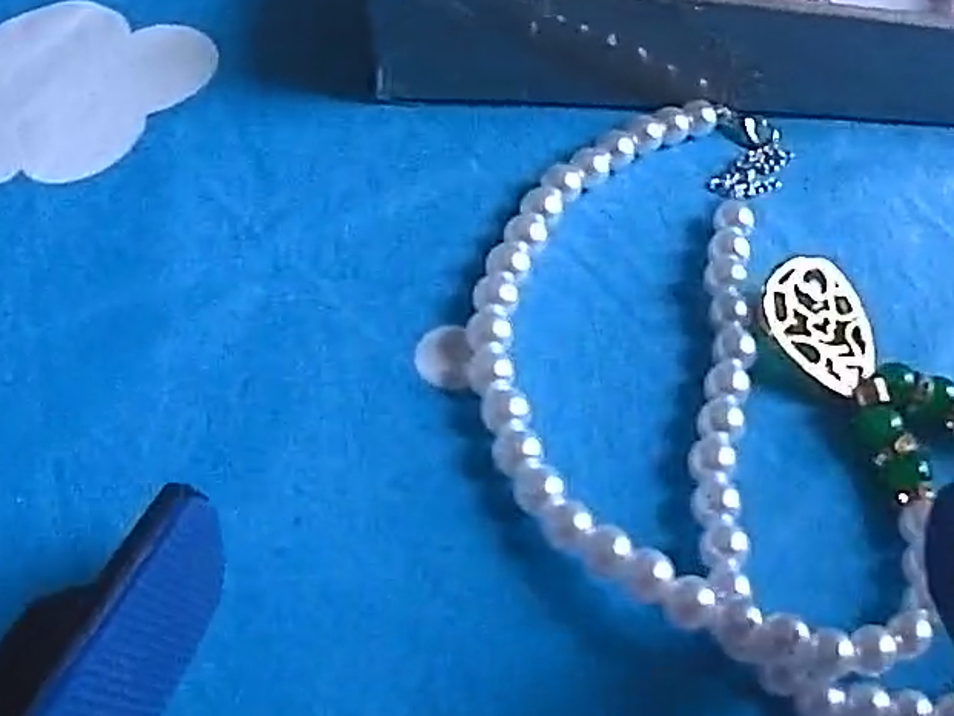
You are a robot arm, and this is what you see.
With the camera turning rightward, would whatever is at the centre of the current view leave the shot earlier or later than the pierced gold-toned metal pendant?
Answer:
earlier
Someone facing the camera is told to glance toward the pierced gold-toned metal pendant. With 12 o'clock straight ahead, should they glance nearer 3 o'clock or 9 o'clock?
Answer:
9 o'clock
